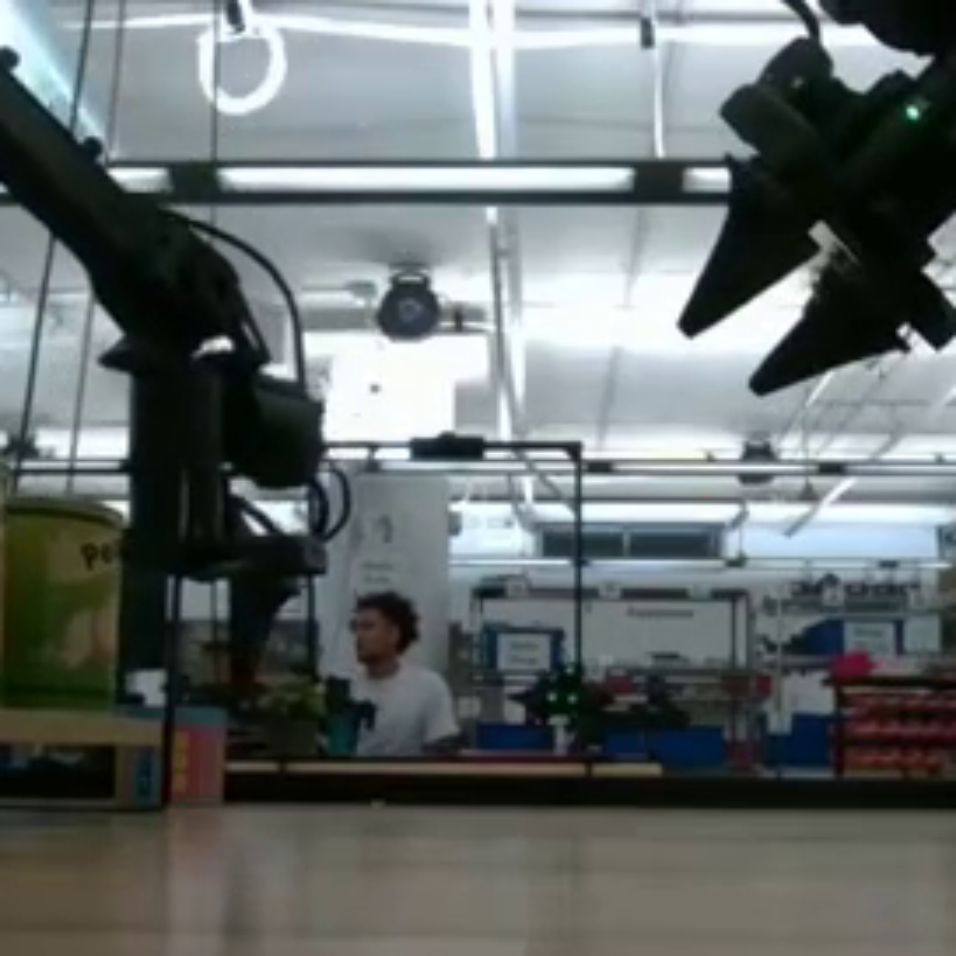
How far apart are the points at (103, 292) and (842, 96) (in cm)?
43.9
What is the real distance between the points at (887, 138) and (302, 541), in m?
0.373
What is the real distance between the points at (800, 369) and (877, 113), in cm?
12.1
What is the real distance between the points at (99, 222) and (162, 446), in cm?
13.0
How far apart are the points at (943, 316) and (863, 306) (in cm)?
4.0
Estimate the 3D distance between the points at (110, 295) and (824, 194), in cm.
43.9
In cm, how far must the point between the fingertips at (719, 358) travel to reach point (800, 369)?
4.4
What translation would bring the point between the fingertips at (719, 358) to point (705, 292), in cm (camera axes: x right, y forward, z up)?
-1.3, -4.1, 2.1
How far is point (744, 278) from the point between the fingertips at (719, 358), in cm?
6.4
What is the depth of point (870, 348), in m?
0.574
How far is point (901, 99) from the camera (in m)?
0.506
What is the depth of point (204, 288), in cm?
69.6
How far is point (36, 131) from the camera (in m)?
0.624
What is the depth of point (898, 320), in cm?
58.2
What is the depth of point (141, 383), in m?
0.697
